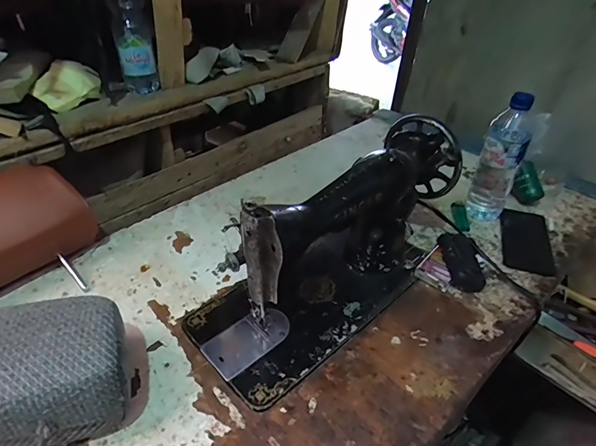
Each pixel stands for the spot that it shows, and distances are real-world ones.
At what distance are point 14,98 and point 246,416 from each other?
62.9 centimetres

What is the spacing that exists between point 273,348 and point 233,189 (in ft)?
1.250

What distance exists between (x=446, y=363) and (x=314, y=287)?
209 mm

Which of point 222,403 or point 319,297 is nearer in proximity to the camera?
point 222,403

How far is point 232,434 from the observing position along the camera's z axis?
0.428 m

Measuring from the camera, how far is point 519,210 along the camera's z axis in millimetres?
773

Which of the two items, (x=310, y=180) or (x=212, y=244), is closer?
(x=212, y=244)

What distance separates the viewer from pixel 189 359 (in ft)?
1.643

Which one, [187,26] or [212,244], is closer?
[212,244]

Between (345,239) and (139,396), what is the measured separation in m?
0.372

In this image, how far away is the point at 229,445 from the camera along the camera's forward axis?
0.419 m

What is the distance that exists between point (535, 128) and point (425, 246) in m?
0.381

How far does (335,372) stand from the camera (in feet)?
1.608

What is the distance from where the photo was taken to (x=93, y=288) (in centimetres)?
59.3

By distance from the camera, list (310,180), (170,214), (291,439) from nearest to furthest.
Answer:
(291,439) < (170,214) < (310,180)

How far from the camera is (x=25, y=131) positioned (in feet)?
2.016

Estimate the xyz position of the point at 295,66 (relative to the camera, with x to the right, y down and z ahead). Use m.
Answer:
(-0.006, -0.376, 0.955)

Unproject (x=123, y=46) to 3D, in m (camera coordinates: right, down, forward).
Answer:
(-0.317, -0.320, 0.720)

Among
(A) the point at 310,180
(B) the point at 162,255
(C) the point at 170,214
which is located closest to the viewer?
(B) the point at 162,255

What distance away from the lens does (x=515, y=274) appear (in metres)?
0.636

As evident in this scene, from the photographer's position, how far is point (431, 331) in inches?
21.32

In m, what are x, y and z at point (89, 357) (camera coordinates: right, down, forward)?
(-0.200, 0.130, 0.382)

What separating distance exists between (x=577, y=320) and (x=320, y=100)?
2.510 ft
